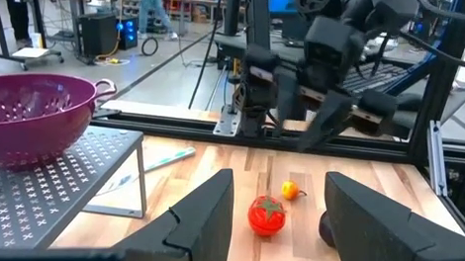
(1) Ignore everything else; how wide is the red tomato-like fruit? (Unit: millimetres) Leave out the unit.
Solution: 53
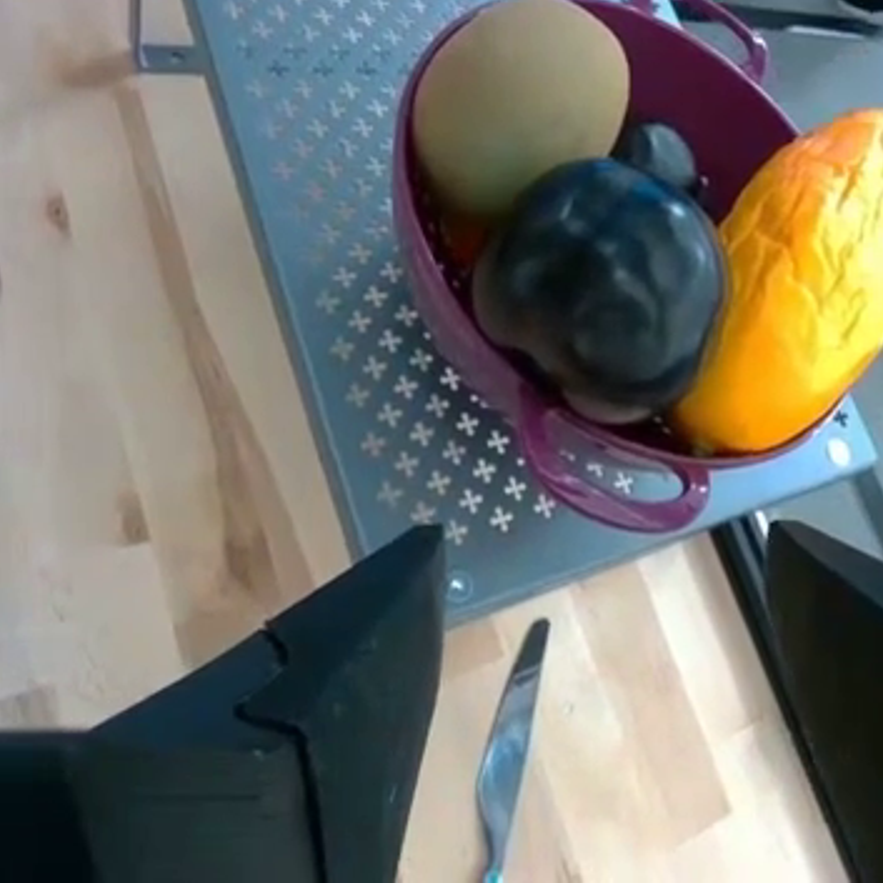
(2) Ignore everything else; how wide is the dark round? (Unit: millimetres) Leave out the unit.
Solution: 50
